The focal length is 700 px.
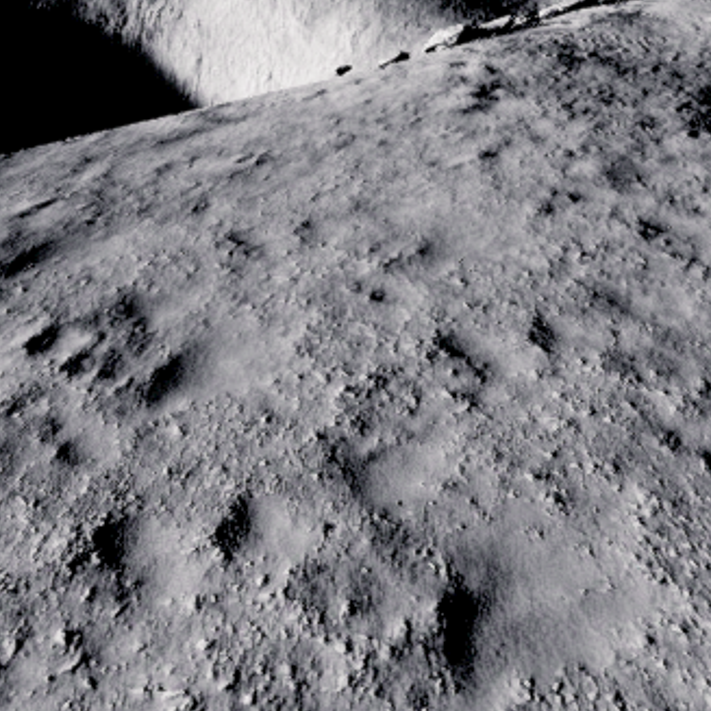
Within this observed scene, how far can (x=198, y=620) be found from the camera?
191 inches

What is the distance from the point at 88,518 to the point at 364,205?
697cm

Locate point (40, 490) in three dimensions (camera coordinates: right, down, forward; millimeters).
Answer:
(-2850, 1218, 5986)

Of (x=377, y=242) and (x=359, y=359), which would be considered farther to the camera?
(x=377, y=242)

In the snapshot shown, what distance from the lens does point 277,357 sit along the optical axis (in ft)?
25.1

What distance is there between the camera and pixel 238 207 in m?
11.2

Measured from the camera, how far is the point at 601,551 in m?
5.37

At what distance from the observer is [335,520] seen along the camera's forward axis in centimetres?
565

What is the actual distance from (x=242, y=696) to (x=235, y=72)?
83.2m

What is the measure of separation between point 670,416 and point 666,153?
722cm

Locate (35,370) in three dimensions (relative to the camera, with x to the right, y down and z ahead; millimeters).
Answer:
(-3613, 176, 7563)

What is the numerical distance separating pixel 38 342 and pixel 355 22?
78028 mm

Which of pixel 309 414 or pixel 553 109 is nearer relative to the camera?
pixel 309 414

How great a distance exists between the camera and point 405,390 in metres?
7.10

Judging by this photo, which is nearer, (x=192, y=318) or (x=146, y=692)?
(x=146, y=692)

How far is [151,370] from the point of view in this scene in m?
7.50

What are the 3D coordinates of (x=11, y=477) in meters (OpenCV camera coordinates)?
(-3.19, 1.13, 6.13)

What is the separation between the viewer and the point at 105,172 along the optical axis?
42.6 ft

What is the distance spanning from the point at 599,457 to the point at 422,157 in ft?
26.0

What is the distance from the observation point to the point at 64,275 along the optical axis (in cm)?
950

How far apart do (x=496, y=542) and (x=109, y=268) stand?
22.1 ft

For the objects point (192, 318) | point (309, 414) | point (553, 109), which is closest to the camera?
point (309, 414)

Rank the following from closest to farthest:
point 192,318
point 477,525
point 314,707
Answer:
point 314,707 → point 477,525 → point 192,318
